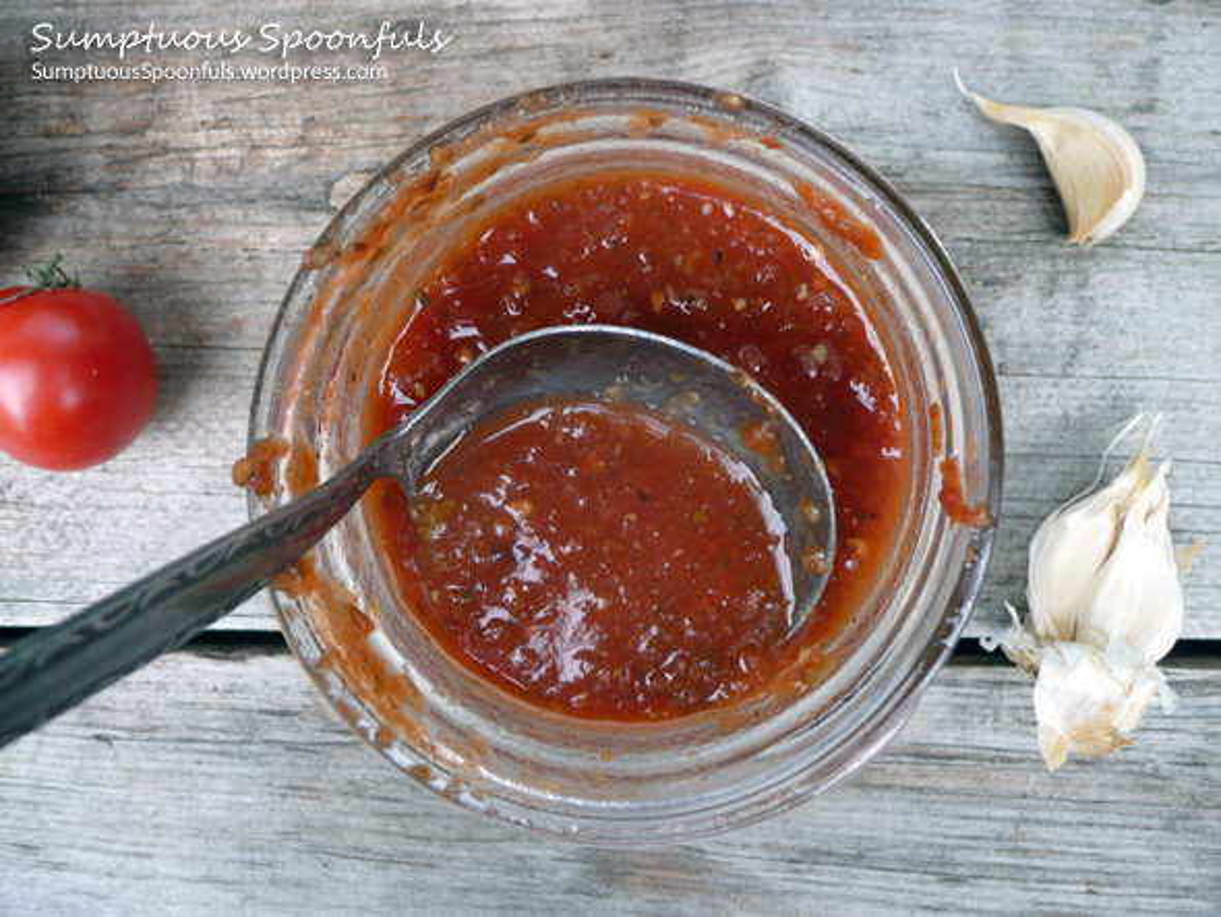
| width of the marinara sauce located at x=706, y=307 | 64mm |
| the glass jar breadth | 87mm |
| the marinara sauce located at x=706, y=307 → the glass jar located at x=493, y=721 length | 56mm |
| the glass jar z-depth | 191mm |
